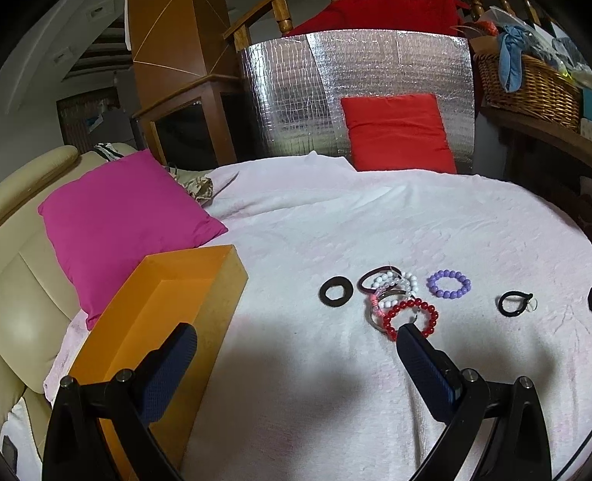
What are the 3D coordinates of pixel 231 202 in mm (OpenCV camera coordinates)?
(-175, -106, 616)

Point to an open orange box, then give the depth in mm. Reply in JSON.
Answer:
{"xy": [161, 320], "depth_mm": 303}

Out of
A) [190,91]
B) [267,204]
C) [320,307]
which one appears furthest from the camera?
[190,91]

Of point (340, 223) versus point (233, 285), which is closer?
point (233, 285)

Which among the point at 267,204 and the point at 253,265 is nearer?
the point at 253,265

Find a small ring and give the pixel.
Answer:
[515,303]

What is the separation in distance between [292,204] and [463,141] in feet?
2.853

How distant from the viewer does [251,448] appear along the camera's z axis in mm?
146

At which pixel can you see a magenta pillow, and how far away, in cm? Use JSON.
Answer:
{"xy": [123, 224], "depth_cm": 38.9}

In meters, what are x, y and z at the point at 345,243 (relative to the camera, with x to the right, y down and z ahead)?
(0.082, 0.004, 0.388)

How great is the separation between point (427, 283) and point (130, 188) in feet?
1.992

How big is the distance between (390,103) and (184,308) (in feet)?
3.143

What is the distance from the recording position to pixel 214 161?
0.903 m

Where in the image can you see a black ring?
(336, 292)

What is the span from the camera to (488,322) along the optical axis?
19.7cm

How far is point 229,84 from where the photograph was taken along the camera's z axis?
81.7cm

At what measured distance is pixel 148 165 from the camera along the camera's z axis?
50.7cm

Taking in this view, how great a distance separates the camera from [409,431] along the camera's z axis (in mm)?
134

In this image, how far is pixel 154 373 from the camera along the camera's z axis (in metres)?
0.062

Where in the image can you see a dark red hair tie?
(373,280)

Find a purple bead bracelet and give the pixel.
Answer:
[448, 285]

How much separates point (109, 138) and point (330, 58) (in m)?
4.160

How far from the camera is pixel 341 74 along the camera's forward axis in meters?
0.785
